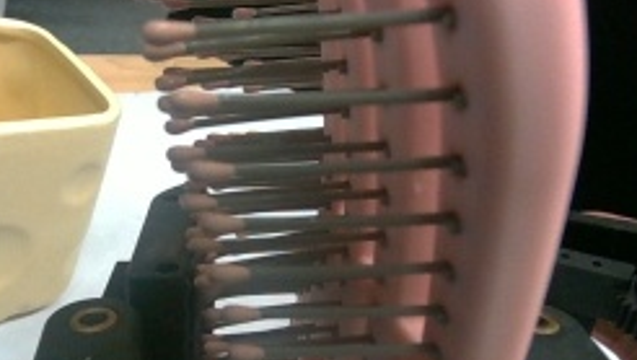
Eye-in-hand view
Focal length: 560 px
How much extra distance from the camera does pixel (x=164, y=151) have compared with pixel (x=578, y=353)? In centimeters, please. 34.1 cm
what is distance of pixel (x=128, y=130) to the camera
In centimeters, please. 41.4 cm
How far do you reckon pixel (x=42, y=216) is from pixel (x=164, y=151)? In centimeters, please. 21.3 cm
